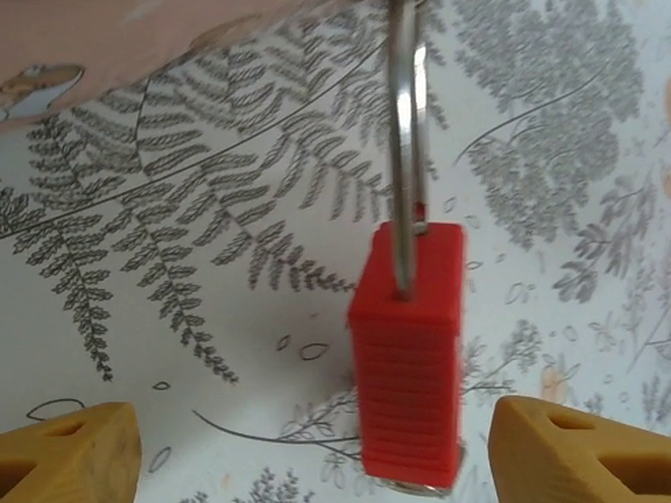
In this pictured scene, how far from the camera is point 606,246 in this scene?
0.236 meters

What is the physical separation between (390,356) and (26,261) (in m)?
0.071

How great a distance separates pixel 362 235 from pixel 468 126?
0.062 meters

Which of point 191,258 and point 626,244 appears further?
point 626,244

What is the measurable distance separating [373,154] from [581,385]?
0.431 feet

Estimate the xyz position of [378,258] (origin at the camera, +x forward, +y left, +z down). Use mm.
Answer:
(113, -9, 1)

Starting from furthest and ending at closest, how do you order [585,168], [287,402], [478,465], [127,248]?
1. [585,168]
2. [478,465]
3. [287,402]
4. [127,248]

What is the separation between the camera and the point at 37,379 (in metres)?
0.097

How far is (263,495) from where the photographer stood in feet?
0.412

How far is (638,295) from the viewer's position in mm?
252

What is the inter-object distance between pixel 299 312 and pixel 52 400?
0.058m

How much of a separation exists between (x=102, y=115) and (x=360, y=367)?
0.073 meters

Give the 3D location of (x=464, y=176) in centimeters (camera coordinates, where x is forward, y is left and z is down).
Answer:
(17.8, -4.2, -2.5)

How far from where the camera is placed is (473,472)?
0.565 ft

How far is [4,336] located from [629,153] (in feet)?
0.860

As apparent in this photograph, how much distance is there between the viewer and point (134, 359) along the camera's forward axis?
0.355ft

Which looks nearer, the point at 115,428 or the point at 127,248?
the point at 115,428

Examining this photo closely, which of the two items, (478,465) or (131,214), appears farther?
(478,465)

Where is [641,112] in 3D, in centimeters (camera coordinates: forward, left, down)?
(26.8, -15.0, -6.8)

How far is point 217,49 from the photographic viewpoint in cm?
12.4

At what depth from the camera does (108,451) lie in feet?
0.266

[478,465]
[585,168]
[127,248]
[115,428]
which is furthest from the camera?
[585,168]

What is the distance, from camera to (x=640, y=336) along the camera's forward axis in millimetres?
250
